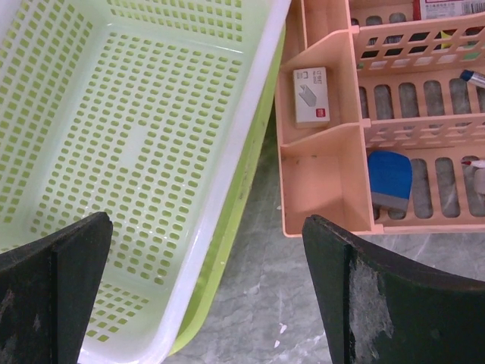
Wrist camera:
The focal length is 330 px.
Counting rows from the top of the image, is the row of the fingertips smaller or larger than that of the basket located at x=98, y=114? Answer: larger
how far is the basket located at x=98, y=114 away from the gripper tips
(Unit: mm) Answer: 280
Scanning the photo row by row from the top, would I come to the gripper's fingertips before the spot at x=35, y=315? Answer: yes
